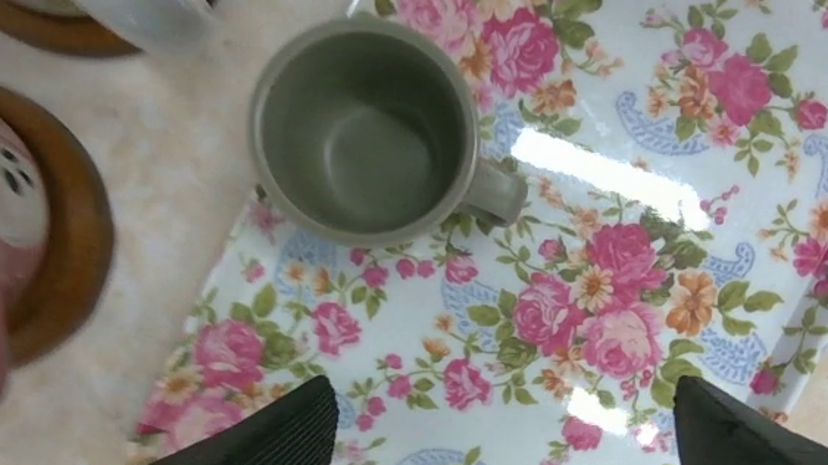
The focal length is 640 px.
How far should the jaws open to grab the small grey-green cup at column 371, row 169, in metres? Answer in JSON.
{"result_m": 0.064}
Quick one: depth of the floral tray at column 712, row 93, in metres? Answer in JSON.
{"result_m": 0.246}
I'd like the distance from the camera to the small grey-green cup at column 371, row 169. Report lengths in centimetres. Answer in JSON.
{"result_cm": 22.8}
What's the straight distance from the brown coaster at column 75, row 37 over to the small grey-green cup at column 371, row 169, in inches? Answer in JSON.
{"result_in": 4.3}
